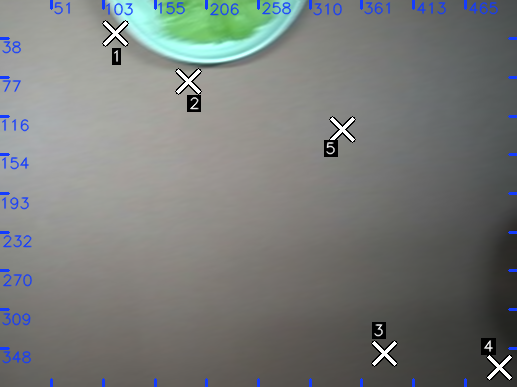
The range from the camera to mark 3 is 67.1 cm.
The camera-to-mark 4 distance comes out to 69.0 cm.
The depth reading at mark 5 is 65.7 cm.
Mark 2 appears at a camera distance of 63.4 cm.
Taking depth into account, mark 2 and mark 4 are 42.8 cm apart.
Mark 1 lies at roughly 62.2 cm from the camera.
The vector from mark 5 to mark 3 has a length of 23.0 cm.
